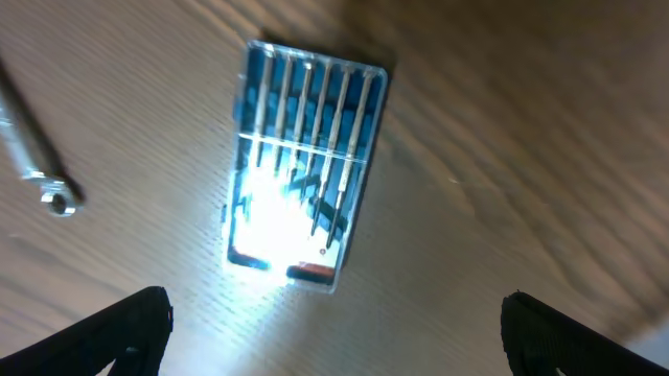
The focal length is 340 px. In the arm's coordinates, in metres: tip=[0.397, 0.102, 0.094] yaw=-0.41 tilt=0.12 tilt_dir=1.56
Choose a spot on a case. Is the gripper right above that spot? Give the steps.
Case: pixel (303, 166)
Spot straight below the gripper: (344, 187)
Error right in the picture: about -0.022 m
Error up in the picture: about 0.011 m
Picture right, in the arm's axes = (cos(yaw), sin(yaw)) = (cos(-0.41), sin(-0.41)) = (0.917, -0.399)
Picture up, in the arm's axes = (-sin(yaw), cos(yaw)) = (0.399, 0.917)
Move = error right * picture right + error up * picture up = -0.022 * (0.917, -0.399) + 0.011 * (0.399, 0.917) = (-0.016, 0.019) m
Goal = tip + move = (0.397, 0.102) + (-0.016, 0.019) = (0.381, 0.121) m
Distance to move = sqrt((-0.016)^2 + 0.019^2) = 0.025 m
Lined up (within 0.02 m)? 0.025 >= 0.02, so no
